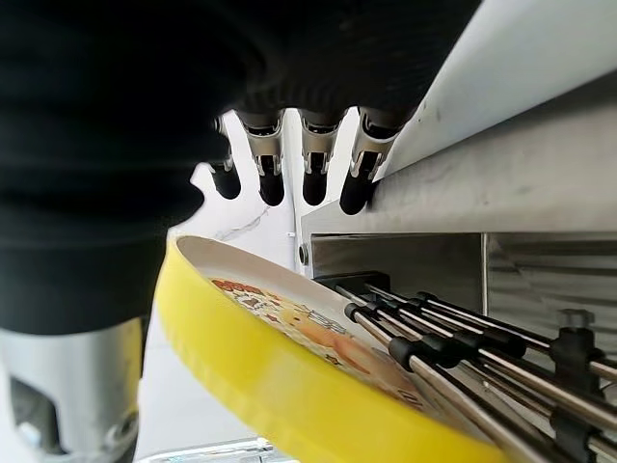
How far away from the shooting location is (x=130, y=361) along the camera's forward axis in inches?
2.52

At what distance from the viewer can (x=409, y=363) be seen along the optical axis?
11.9cm

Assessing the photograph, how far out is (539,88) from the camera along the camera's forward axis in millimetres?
67

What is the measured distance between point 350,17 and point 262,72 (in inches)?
0.74

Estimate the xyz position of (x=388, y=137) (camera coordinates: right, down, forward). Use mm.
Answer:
(36, -41, 114)

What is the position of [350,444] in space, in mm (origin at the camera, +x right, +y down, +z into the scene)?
(16, 57, 88)

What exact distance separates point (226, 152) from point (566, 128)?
7.1cm

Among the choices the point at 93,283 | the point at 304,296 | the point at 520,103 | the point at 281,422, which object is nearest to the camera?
the point at 93,283

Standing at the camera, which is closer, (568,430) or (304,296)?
(568,430)

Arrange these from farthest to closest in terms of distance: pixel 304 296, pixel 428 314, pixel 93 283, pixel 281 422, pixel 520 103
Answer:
pixel 304 296 → pixel 428 314 → pixel 281 422 → pixel 520 103 → pixel 93 283

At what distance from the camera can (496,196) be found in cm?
8.1

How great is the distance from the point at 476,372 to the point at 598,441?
1.38 inches

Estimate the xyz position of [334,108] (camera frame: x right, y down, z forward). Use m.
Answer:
(0.011, -0.039, 0.085)

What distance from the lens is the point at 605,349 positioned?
6.15 inches

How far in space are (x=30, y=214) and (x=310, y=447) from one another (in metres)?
0.09

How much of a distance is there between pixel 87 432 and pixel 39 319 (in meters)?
0.03

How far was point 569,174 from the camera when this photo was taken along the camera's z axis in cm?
6.2

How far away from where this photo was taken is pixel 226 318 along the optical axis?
115 mm

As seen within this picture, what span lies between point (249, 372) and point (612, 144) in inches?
4.21

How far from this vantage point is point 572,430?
76mm

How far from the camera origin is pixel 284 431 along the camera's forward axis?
0.09 metres

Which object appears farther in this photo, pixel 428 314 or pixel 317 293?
pixel 317 293

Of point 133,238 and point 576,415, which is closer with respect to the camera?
point 133,238
